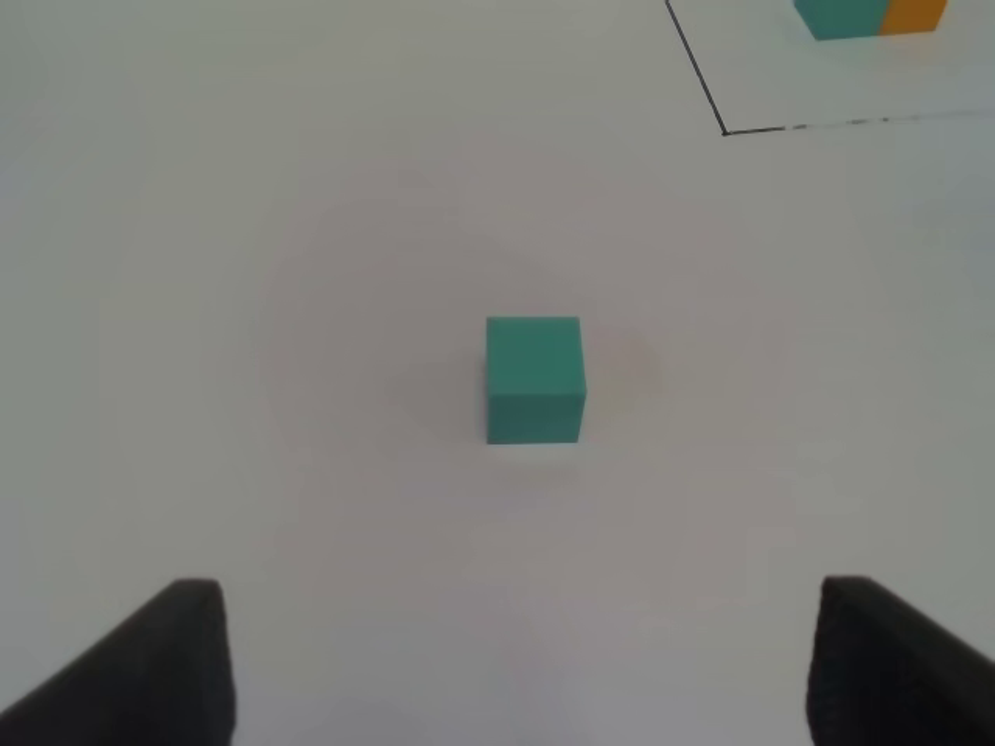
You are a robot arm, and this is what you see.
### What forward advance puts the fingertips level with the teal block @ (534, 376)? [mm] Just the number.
228

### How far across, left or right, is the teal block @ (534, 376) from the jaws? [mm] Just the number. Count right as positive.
9

